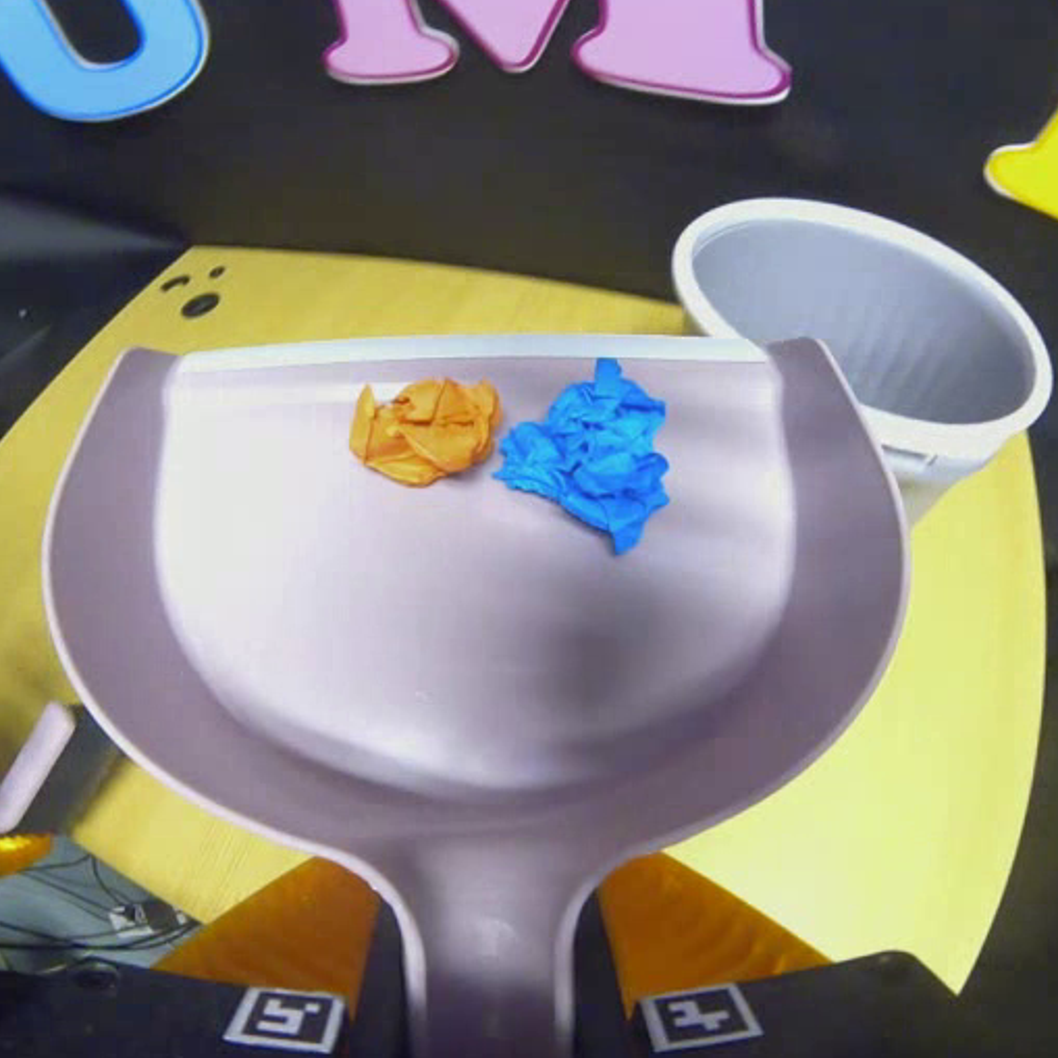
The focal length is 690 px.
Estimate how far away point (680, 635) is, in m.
0.160
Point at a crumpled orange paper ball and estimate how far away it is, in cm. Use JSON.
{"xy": [420, 431], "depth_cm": 17.4}
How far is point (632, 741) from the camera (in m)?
0.150
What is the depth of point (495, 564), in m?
0.171
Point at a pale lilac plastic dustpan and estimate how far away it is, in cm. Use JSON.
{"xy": [485, 628], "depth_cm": 16.6}
